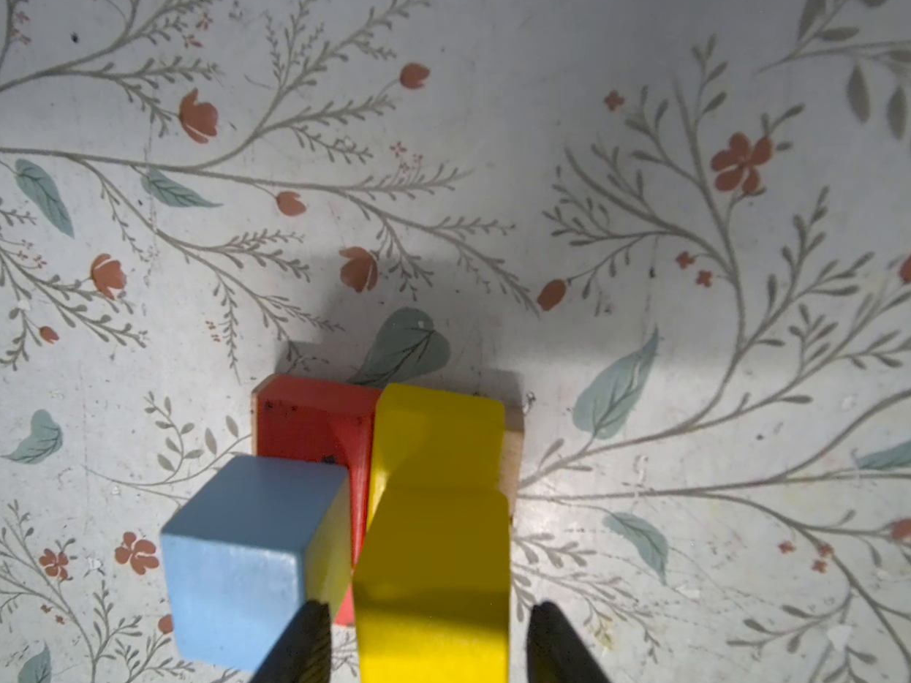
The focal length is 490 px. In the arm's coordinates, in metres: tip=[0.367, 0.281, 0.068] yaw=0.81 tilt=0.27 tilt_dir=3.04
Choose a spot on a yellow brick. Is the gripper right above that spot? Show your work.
Yellow brick: at (441, 429)
Spot straight below the gripper: (425, 629)
Error right in the image ≈ 0.000 m
Error up in the image ≈ 0.026 m
Image right, in the arm's axes = (cos(yaw), sin(yaw)) = (cos(0.81), sin(0.81)) = (0.689, 0.724)
Image up, in the arm's axes = (-sin(yaw), cos(yaw)) = (-0.724, 0.689)
Move = error right × image right + error up × image up = 0.000 × (0.689, 0.724) + 0.026 × (-0.724, 0.689) = (-0.019, 0.018) m
New position = tip + move = (0.367, 0.281) + (-0.019, 0.018) = (0.348, 0.299) m
Distance to move = √((-0.019)² + 0.018²) = 0.026 m
Lined up (within 0.02 m)? 0.026 ≥ 0.02, so no
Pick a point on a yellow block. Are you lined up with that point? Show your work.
Yellow block: at (434, 605)
Spot straight below the gripper: (425, 629)
Error right in the image ≈ 0.003 m
Error up in the image ≈ 0.007 m
Image right, in the arm's axes = (cos(yaw), sin(yaw)) = (cos(0.81), sin(0.81)) = (0.689, 0.724)
Image up, in the arm's axes = (-sin(yaw), cos(yaw)) = (-0.724, 0.689)
Move = error right × image right + error up × image up = 0.003 × (0.689, 0.724) + 0.007 × (-0.724, 0.689) = (-0.003, 0.007) m
New position = tip + move = (0.367, 0.281) + (-0.003, 0.007) = (0.364, 0.288) m
Distance to move = √((-0.003)² + 0.007²) = 0.008 m
Lined up (within 0.02 m)? 0.008 < 0.02, so yes
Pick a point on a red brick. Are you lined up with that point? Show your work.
Red brick: at (311, 422)
Spot straight below the gripper: (425, 629)
Error right in the image ≈ -0.031 m
Error up in the image ≈ 0.027 m
Image right, in the arm's axes = (cos(yaw), sin(yaw)) = (cos(0.81), sin(0.81)) = (0.689, 0.724)
Image up, in the arm's axes = (-sin(yaw), cos(yaw)) = (-0.724, 0.689)
Move = error right × image right + error up × image up = -0.031 × (0.689, 0.724) + 0.027 × (-0.724, 0.689) = (-0.041, -0.004) m
New position = tip + move = (0.367, 0.281) + (-0.041, -0.004) = (0.326, 0.277) m
Distance to move = √((-0.041)² + (-0.004)²) = 0.041 m
Lined up (within 0.02 m)? 0.041 ≥ 0.02, so no
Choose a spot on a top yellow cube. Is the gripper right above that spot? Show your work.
Top yellow cube: at (434, 542)
Spot straight below the gripper: (425, 629)
Error right in the image ≈ 0.000 m
Error up in the image ≈ 0.011 m
Image right, in the arm's axes = (cos(yaw), sin(yaw)) = (cos(0.81), sin(0.81)) = (0.689, 0.724)
Image up, in the arm's axes = (-sin(yaw), cos(yaw)) = (-0.724, 0.689)
Move = error right × image right + error up × image up = 0.000 × (0.689, 0.724) + 0.011 × (-0.724, 0.689) = (-0.008, 0.008) m
New position = tip + move = (0.367, 0.281) + (-0.008, 0.008) = (0.359, 0.289) m
Distance to move = √((-0.008)² + 0.008²) = 0.011 m
Lined up (within 0.02 m)? 0.011 < 0.02, so yes
